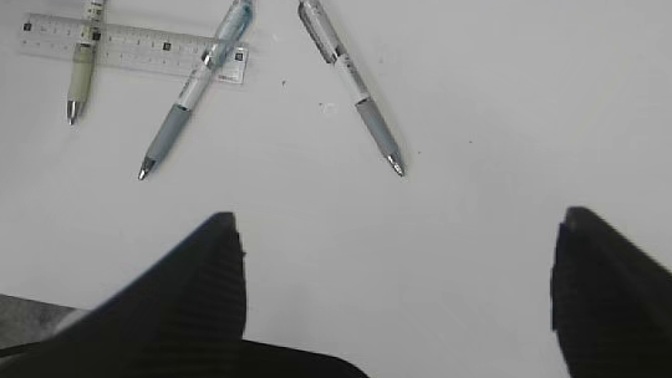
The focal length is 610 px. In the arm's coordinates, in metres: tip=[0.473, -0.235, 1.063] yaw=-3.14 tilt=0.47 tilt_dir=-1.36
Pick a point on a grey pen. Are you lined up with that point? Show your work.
Grey pen: pixel (314, 16)
Going straight down, the gripper lands at: (432, 154)
Gap right in the image ≈ -0.078 m
Gap up in the image ≈ 0.092 m
Image right, in the arm's axes = (cos(yaw), sin(yaw)) = (cos(-3.14), sin(-3.14)) = (-1.000, -0.002)
Image up, in the arm's axes = (-sin(yaw), cos(yaw)) = (0.002, -1.000)
Move = gap right * image right + gap up * image up = -0.078 * (-1.000, -0.002) + 0.092 * (0.002, -1.000) = (0.078, -0.092) m
New position = tip + move = (0.473, -0.235) + (0.078, -0.092) = (0.551, -0.327) m
Length of the move = sqrt(0.078^2 + (-0.092)^2) = 0.121 m
Lined up (within 0.02 m)? 0.121 >= 0.02, so no
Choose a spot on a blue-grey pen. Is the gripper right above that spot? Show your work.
Blue-grey pen: pixel (239, 16)
Going straight down, the gripper lands at: (432, 154)
Gap right in the image ≈ -0.130 m
Gap up in the image ≈ 0.093 m
Image right, in the arm's axes = (cos(yaw), sin(yaw)) = (cos(-3.14), sin(-3.14)) = (-1.000, -0.002)
Image up, in the arm's axes = (-sin(yaw), cos(yaw)) = (0.002, -1.000)
Move = gap right * image right + gap up * image up = -0.130 * (-1.000, -0.002) + 0.093 * (0.002, -1.000) = (0.130, -0.093) m
New position = tip + move = (0.473, -0.235) + (0.130, -0.093) = (0.603, -0.328) m
Length of the move = sqrt(0.130^2 + (-0.093)^2) = 0.160 m
Lined up (within 0.02 m)? 0.160 >= 0.02, so no
